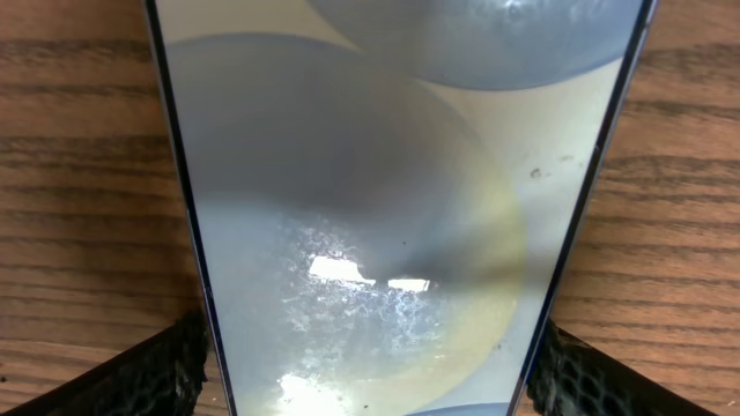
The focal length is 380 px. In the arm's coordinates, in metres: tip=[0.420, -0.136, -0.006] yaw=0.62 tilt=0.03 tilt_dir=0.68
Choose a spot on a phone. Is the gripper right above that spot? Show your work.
Phone: pixel (391, 125)
Spot straight below the gripper: (367, 341)
Gap right in the picture ≈ 0.003 m
Gap up in the picture ≈ 0.056 m
Picture right, in the arm's axes = (cos(yaw), sin(yaw)) = (cos(0.62), sin(0.62)) = (0.814, 0.581)
Picture up, in the arm's axes = (-sin(yaw), cos(yaw)) = (-0.581, 0.814)
Move = gap right · picture right + gap up · picture up = 0.003 · (0.814, 0.581) + 0.056 · (-0.581, 0.814) = (-0.030, 0.047) m
Target = tip + move = (0.420, -0.136) + (-0.030, 0.047) = (0.390, -0.089) m
Length of the move = √((-0.030)² + 0.047²) = 0.056 m
Lined up (within 0.02 m)? 0.056 ≥ 0.02, so no
